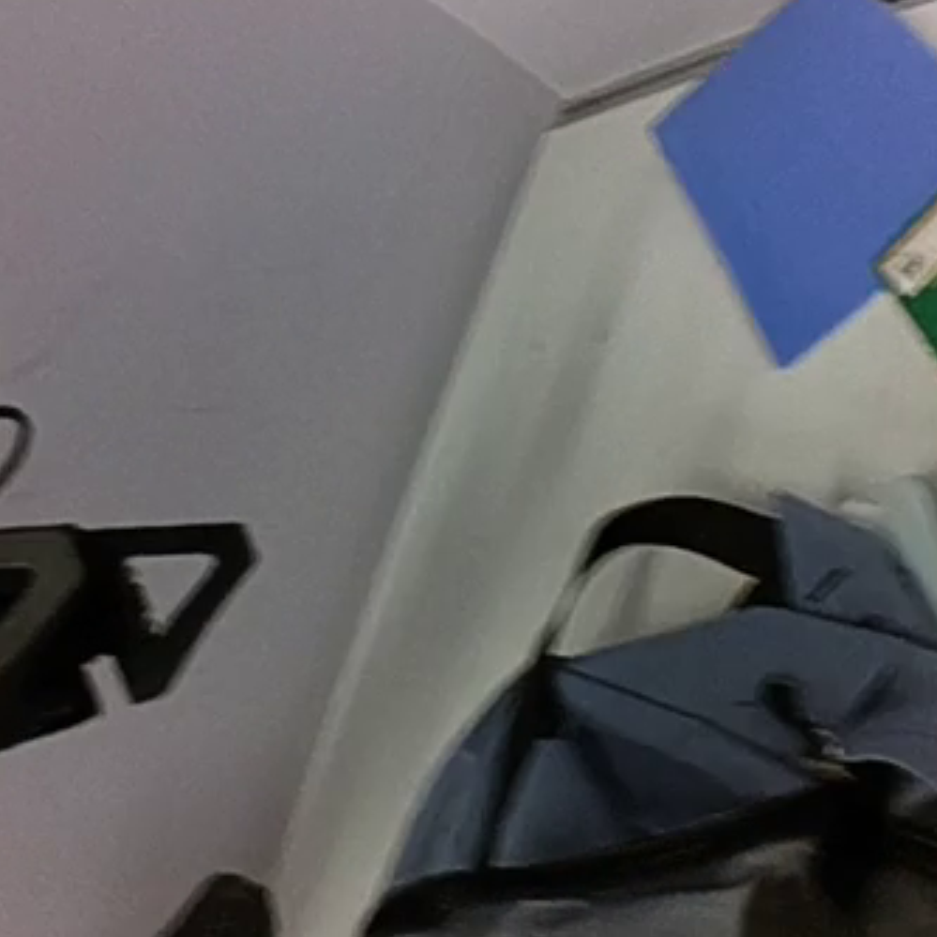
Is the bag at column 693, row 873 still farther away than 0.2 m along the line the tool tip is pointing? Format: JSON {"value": false}
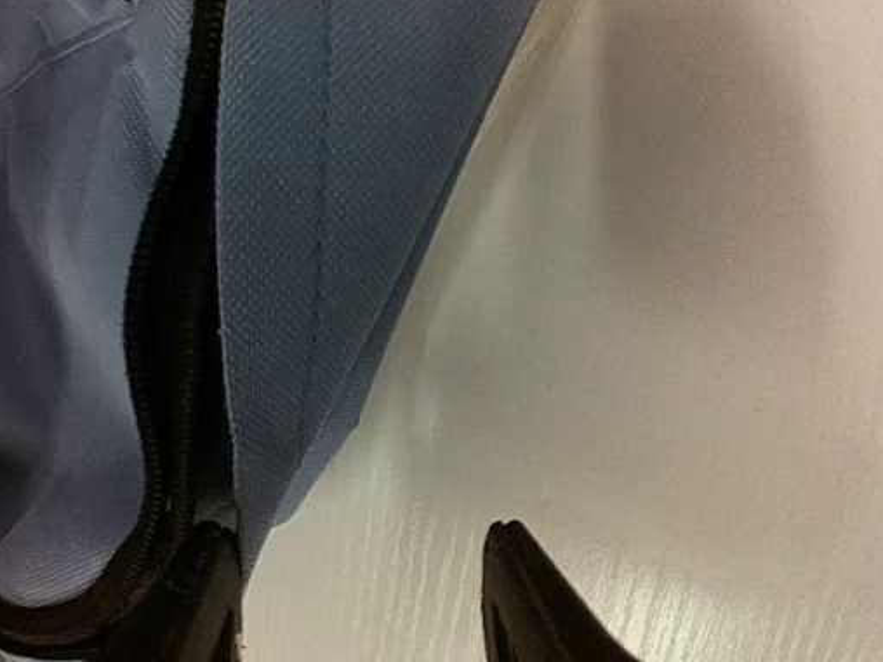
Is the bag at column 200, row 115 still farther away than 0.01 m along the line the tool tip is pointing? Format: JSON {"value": true}
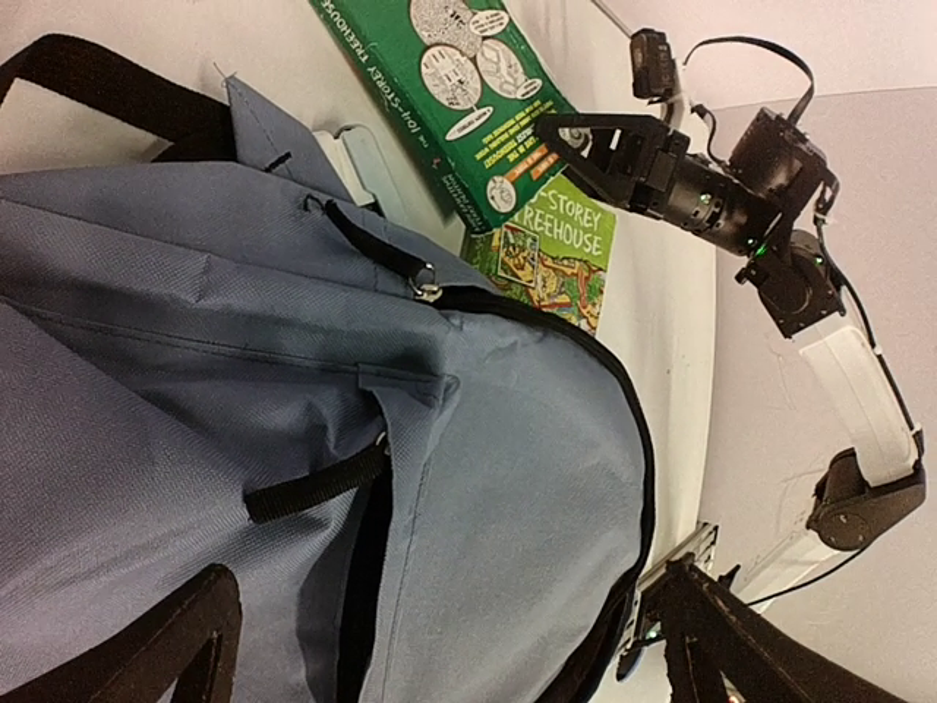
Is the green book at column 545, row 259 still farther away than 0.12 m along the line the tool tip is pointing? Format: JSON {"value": true}
